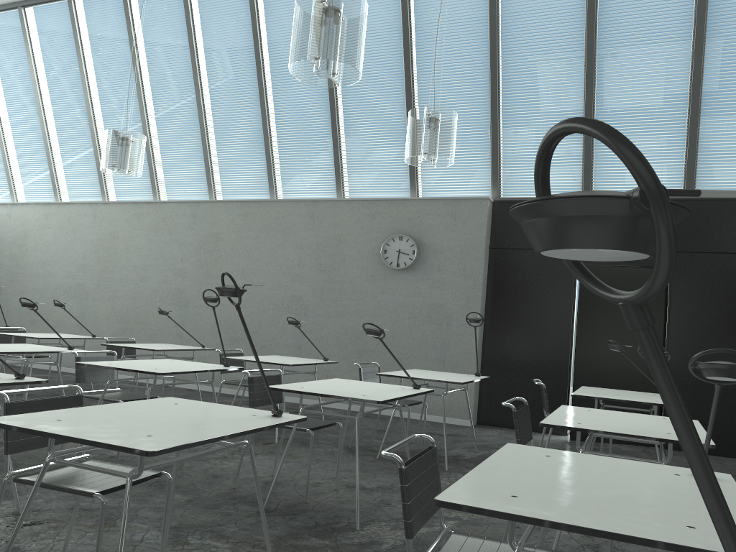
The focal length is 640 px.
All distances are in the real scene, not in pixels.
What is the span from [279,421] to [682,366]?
17.3 feet

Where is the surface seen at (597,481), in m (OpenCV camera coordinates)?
(0.64, 0.57, 1.77)

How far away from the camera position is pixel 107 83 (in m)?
9.15

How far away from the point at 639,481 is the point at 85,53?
959 cm

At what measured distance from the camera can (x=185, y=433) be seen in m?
2.04

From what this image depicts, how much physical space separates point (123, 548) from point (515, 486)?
1145 millimetres

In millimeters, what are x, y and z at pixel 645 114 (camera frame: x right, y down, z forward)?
(2822, -1643, 6491)

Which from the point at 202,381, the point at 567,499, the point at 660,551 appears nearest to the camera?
the point at 567,499

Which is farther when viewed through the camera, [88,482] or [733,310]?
[733,310]

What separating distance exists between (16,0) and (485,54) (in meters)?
7.02

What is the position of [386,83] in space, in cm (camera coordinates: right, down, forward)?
(22, -228, 754)

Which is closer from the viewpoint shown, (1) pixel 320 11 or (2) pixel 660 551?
(1) pixel 320 11

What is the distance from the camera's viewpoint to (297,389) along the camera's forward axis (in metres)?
3.50

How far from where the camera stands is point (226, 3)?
8148mm

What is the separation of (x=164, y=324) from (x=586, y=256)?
8.75 meters

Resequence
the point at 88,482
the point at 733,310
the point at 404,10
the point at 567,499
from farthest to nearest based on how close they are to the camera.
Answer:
the point at 404,10 → the point at 733,310 → the point at 88,482 → the point at 567,499

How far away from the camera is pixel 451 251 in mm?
7199

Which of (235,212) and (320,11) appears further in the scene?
(235,212)

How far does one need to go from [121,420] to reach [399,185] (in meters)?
5.89

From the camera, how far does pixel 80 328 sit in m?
9.27

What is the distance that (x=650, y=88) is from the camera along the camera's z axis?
21.1 feet

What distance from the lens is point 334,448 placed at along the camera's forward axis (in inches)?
205

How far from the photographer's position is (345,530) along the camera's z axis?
323 centimetres
